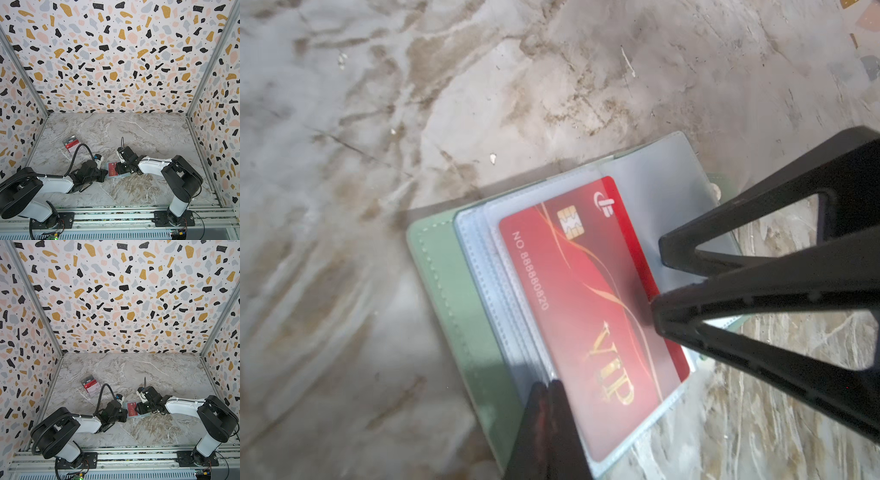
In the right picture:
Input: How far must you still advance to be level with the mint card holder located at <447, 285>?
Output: 15 millimetres
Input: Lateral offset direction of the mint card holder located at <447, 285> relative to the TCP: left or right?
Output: Left
